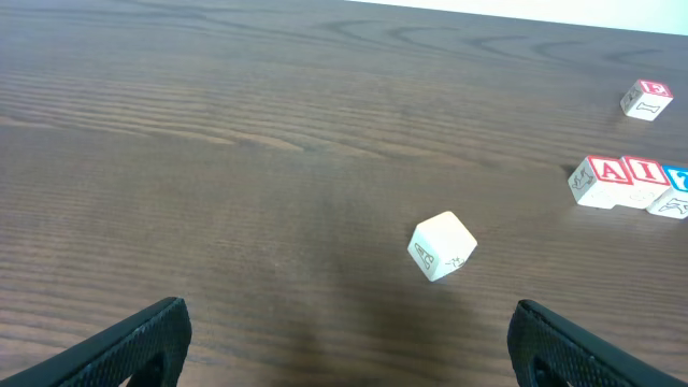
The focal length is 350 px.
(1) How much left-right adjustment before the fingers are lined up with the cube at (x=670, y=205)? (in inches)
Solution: Right by 10.5 inches.
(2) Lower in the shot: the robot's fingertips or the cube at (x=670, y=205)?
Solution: The robot's fingertips.
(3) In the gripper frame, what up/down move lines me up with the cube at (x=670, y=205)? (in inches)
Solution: Down by 2.4 inches.
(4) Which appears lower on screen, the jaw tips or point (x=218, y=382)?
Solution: Point (x=218, y=382).
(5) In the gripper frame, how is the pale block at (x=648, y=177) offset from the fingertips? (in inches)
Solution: Right by 9.6 inches / down by 1.5 inches / forward by 7.3 inches.
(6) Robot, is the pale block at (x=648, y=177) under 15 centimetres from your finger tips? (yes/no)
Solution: No.
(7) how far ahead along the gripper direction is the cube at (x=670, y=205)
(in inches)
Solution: ~7.2 inches.
